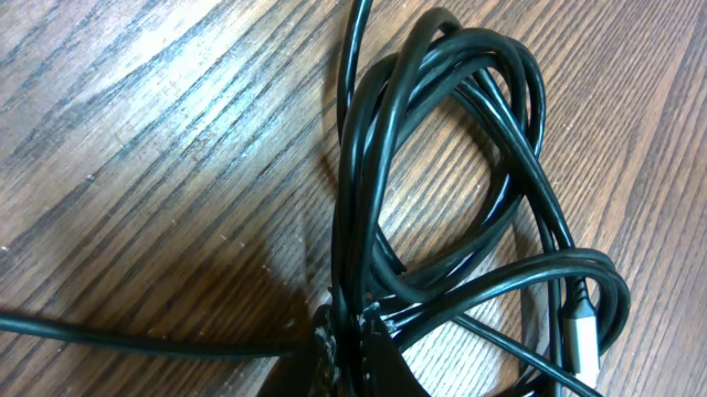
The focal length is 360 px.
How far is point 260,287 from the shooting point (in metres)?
0.11

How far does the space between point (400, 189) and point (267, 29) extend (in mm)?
64

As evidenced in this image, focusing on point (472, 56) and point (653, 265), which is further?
point (653, 265)

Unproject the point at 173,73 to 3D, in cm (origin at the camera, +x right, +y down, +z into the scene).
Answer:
(-4.9, -3.4, 9.7)

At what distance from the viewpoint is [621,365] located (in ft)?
0.54

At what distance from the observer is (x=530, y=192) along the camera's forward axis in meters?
0.13

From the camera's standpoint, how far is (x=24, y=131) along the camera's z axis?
8.6cm

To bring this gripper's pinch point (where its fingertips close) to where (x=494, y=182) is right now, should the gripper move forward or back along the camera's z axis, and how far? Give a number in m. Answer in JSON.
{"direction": "forward", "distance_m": 0.039}

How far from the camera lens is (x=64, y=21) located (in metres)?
0.09

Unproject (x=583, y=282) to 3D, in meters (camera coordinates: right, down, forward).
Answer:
(0.079, 0.029, 0.122)

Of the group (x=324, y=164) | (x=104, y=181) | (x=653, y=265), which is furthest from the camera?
(x=653, y=265)

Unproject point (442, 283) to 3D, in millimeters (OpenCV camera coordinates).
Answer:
(29, 28, 118)

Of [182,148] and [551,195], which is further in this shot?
[551,195]

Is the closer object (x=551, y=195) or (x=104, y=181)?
(x=104, y=181)

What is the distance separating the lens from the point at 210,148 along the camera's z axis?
0.10 meters

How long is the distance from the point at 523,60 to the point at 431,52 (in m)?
0.04

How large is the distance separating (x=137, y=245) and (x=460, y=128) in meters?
0.11

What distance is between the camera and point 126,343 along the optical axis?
9.2 cm

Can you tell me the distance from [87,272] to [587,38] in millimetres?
200

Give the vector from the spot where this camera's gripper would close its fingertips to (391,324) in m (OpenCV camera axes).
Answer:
(0.012, 0.004, 0.013)

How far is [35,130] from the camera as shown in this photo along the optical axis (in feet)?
0.28

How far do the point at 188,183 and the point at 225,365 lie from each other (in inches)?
2.09

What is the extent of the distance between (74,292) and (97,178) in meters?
0.03

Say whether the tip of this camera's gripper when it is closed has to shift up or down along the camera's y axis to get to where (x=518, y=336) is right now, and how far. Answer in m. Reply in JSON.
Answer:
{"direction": "down", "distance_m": 0.021}

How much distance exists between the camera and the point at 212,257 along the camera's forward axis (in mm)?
101

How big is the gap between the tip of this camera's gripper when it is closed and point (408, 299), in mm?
20

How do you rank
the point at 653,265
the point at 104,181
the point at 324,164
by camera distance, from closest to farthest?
the point at 104,181
the point at 324,164
the point at 653,265
